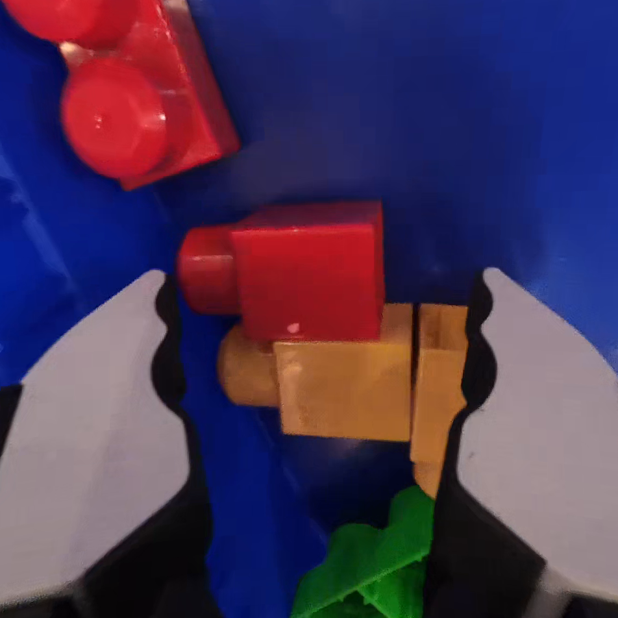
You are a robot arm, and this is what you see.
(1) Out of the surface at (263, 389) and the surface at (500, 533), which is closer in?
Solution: surface at (500, 533)
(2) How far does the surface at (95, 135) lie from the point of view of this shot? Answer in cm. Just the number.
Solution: 12.3
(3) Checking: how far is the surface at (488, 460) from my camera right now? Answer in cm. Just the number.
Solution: 7.3
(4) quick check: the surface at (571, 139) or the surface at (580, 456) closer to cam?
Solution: surface at (580, 456)
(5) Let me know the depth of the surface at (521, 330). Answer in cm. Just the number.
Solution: 10.0
